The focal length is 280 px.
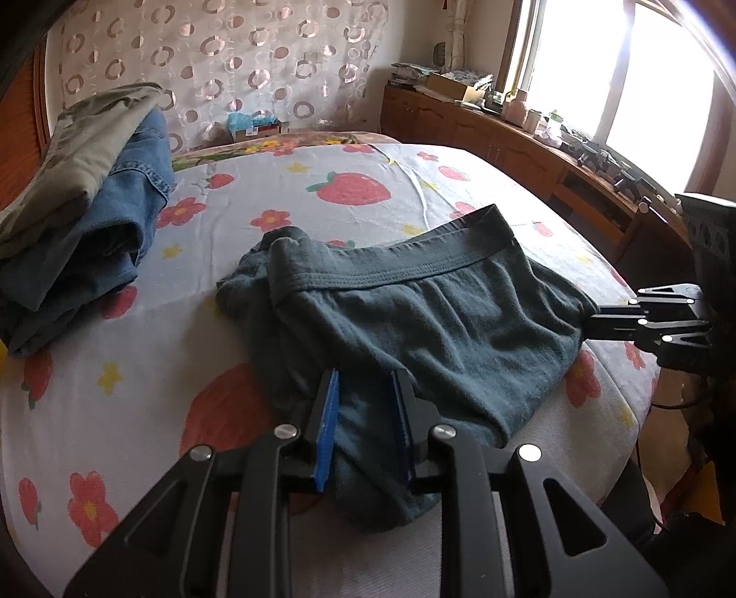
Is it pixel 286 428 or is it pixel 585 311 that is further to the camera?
pixel 585 311

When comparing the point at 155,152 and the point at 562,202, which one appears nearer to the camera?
the point at 155,152

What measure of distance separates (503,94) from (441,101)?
0.46 m

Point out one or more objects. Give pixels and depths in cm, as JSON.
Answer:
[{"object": "wooden cabinet", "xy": [497, 138], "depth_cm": 117.7}]

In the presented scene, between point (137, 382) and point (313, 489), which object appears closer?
point (313, 489)

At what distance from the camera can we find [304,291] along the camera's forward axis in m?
0.13

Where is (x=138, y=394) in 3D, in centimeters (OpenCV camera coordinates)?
(-12.3, 4.8, 11.0)

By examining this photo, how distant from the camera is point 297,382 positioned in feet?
0.38

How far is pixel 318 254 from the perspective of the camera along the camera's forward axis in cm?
14.0

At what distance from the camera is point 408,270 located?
161 mm

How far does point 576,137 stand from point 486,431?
70.31 inches

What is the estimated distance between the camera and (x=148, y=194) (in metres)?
0.13

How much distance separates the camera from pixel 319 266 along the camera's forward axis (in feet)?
0.45

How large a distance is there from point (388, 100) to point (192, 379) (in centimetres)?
230.2

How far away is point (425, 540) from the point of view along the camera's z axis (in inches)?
3.50

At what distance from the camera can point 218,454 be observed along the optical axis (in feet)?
0.22

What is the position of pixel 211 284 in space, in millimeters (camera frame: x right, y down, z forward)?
(-102, -14, 167)

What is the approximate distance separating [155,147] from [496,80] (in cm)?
210.4
